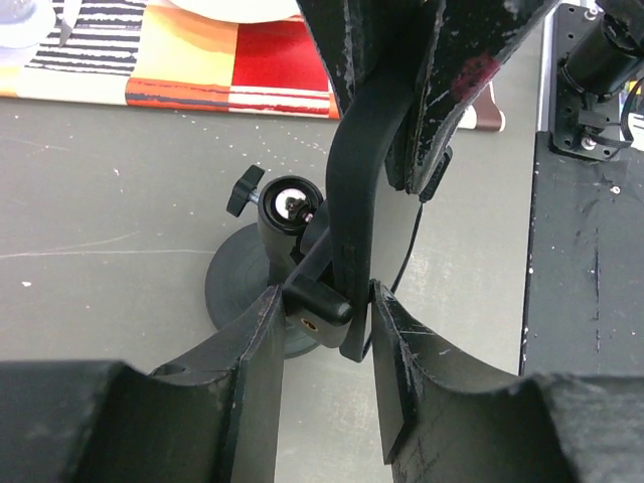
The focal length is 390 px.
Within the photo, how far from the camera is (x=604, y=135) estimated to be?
0.386 m

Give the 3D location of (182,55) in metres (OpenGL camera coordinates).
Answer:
(-0.140, 0.180, -0.377)

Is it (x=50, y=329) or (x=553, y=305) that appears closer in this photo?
(x=50, y=329)

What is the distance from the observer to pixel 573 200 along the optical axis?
374 mm

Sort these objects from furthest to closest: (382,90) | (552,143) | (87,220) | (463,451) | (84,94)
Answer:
(552,143) → (84,94) → (87,220) → (382,90) → (463,451)

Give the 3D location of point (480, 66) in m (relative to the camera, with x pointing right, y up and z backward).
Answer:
(0.027, 0.030, -0.068)

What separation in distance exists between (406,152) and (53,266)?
1.058 ft

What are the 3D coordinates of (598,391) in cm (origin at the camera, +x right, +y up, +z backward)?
(2.2, -1.2, -3.2)

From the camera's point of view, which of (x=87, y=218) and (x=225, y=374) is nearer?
(x=225, y=374)

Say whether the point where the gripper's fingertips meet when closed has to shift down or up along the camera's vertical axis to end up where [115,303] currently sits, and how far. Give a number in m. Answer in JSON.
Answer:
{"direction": "down", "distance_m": 0.029}

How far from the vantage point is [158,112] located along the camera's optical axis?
0.363m

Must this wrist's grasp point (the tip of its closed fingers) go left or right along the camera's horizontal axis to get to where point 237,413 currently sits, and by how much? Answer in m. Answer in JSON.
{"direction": "left", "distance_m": 0.017}

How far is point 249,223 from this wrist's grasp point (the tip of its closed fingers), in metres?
0.205

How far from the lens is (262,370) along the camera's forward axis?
3.58 inches

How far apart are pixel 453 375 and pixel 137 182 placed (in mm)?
340

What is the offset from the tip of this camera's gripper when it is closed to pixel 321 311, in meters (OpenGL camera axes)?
(-0.003, -0.003, 0.022)

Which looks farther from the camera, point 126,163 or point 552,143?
point 552,143

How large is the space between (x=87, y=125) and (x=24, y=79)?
2.57 inches

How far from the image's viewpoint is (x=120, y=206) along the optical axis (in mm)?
332

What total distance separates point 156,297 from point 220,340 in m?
0.249

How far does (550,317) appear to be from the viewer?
33.6 centimetres

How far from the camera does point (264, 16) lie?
361mm

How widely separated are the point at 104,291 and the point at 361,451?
0.773ft

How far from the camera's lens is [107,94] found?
35.1cm

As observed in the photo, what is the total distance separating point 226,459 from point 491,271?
0.323 m

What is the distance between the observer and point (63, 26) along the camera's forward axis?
37.6cm

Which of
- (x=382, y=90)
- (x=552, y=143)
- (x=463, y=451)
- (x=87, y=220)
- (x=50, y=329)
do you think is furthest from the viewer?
(x=552, y=143)
